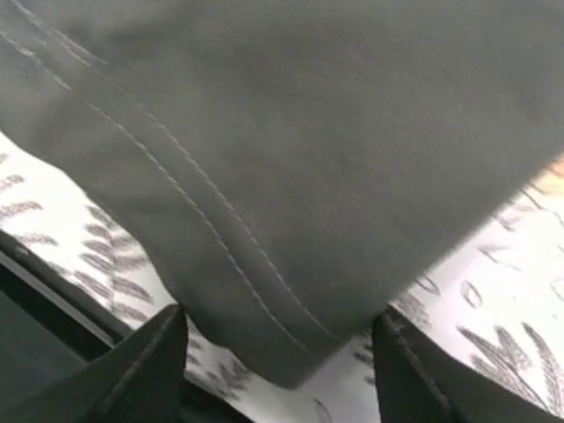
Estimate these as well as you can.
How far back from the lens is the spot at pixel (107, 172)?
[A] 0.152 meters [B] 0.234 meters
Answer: A
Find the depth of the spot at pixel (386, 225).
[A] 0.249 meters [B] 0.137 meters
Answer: B
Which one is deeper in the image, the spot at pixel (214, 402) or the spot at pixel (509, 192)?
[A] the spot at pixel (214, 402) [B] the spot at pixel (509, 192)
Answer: A
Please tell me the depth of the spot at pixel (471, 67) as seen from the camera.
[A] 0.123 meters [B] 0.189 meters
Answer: A
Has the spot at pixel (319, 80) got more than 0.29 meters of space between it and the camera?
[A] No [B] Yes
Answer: A
